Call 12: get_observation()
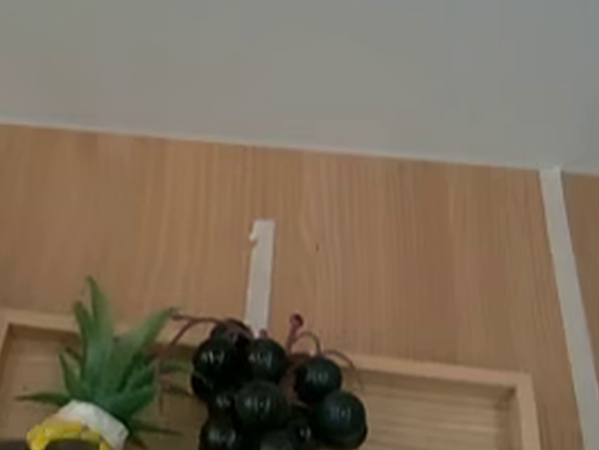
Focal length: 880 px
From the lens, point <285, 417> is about 36.5 centimeters away.
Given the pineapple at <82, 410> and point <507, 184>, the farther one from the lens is point <507, 184>.
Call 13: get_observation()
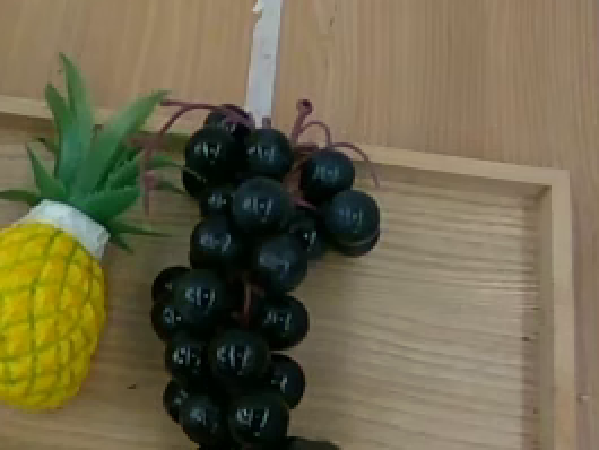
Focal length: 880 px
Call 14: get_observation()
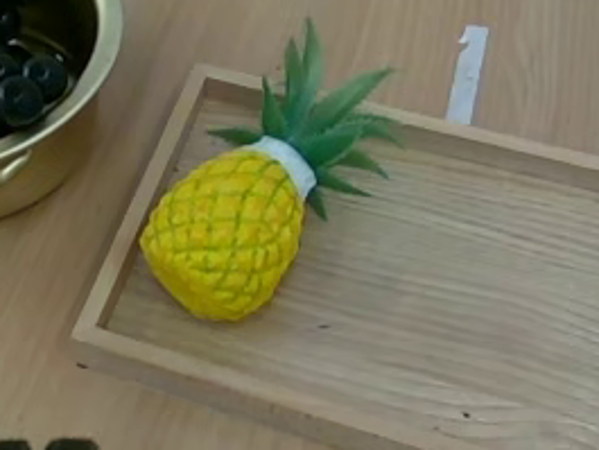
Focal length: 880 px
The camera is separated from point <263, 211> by 33.9 centimeters.
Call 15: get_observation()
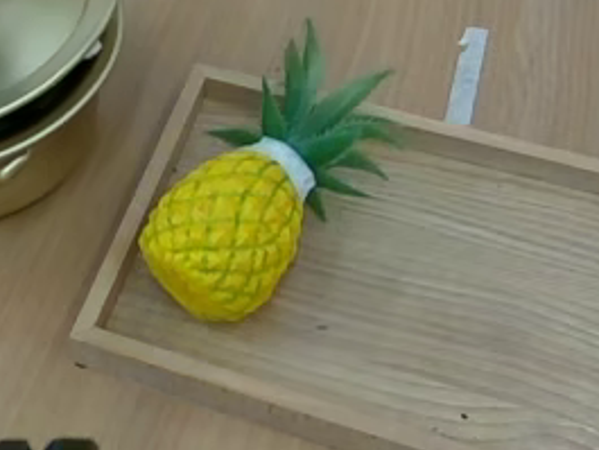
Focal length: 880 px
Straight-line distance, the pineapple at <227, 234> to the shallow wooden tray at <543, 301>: 14.6 centimeters.
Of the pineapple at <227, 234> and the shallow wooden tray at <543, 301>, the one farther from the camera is the shallow wooden tray.
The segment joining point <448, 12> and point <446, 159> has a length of 11.0 centimeters.
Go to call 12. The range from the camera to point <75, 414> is 35.6 centimeters.
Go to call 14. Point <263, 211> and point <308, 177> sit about 3.5 centimeters from each other.
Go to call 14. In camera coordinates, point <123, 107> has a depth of 44.5 centimeters.
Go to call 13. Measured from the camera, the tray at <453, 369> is 36.2 centimeters away.
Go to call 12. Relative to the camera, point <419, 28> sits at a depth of 46.6 centimeters.
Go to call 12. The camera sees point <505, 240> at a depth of 51.2 centimeters.
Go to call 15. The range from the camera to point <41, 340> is 36.8 centimeters.
